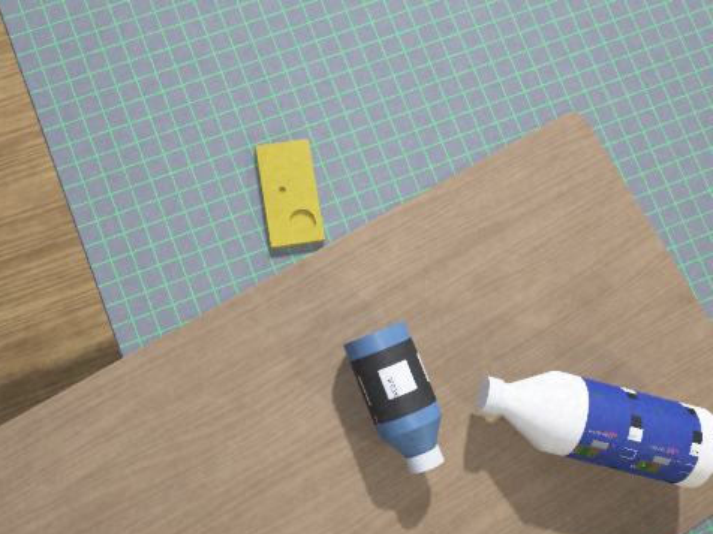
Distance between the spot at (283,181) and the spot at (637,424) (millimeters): 355 millimeters
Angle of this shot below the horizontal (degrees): 79 deg
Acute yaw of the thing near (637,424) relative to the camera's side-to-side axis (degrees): 14 deg
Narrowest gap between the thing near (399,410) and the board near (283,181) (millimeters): 92 millimeters
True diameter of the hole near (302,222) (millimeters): 24 millimeters
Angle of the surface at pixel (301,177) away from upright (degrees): 90 deg
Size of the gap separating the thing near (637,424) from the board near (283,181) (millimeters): 182 millimeters
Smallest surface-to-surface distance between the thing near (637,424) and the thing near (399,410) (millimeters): 31 millimeters
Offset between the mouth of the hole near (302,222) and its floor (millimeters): 4 millimeters
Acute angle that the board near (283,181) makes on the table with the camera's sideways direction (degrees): 80 deg
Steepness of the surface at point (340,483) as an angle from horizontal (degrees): 0 deg
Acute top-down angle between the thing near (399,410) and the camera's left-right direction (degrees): 68 deg
